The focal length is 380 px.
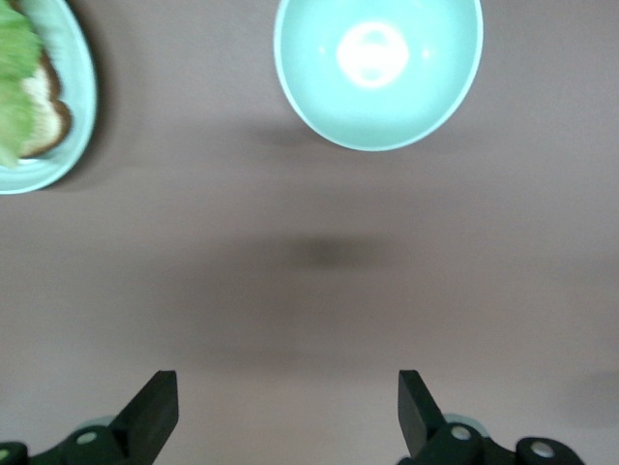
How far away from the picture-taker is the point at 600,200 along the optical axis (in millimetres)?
327

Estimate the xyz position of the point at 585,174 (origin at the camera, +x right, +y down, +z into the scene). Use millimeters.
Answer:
(235, -53, 319)

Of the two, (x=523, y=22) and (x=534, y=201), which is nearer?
(x=523, y=22)

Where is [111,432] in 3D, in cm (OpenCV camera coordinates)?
(-5.9, 5.7, 10.9)

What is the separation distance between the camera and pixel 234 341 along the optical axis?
400 mm

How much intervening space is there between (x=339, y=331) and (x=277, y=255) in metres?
0.106

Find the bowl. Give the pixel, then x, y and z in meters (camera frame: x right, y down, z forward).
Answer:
(377, 69), at (0.050, -0.129, 0.288)

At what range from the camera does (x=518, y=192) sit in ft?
1.075

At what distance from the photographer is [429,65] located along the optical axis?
27.3cm

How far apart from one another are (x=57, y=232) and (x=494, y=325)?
0.444 metres

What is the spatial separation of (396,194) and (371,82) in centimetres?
9.7

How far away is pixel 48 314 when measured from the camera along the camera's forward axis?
39.8 centimetres

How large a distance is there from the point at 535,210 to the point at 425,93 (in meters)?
0.154

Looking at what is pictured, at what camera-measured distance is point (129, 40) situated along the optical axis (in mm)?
296

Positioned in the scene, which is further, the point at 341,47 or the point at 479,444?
the point at 341,47

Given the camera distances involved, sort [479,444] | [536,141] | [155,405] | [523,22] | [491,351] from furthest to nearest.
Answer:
[491,351] → [536,141] → [523,22] → [155,405] → [479,444]

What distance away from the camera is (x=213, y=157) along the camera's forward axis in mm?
328

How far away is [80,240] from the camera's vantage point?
0.364 meters
